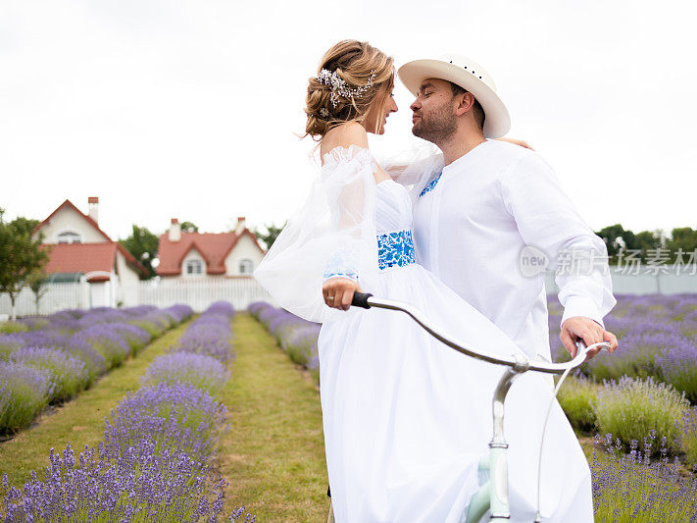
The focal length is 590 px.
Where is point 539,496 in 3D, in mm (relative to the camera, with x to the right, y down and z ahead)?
(502, 618, 1547)

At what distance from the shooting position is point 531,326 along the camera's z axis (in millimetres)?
2256

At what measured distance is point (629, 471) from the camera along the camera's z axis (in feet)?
10.5

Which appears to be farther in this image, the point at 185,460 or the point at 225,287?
the point at 225,287

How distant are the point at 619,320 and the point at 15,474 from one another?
9.45 meters

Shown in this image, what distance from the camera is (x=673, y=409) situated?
4699mm

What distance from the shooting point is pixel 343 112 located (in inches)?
95.0

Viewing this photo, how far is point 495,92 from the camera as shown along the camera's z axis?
93.6 inches

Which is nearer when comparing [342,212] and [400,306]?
[400,306]

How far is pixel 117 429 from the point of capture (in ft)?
13.1

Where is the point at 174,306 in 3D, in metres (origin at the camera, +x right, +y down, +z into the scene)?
(-8.01, 2.08, 27.08)

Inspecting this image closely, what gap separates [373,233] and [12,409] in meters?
5.15

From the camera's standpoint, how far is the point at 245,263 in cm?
3806

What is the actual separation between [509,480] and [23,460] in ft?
15.5

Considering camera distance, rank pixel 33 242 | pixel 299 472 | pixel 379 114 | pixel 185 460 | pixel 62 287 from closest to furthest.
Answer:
pixel 379 114
pixel 185 460
pixel 299 472
pixel 33 242
pixel 62 287

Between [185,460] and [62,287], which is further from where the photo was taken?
[62,287]

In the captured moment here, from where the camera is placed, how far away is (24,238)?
15.9 metres

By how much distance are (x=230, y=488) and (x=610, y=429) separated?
3.03 metres

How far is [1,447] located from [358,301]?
16.6ft

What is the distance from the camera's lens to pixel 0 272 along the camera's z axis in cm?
1502

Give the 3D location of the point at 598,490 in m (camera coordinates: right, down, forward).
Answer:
(1.23, 1.12, 2.89)

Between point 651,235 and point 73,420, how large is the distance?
174 feet

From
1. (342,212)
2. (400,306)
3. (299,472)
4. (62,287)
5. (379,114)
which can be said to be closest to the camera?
(400,306)
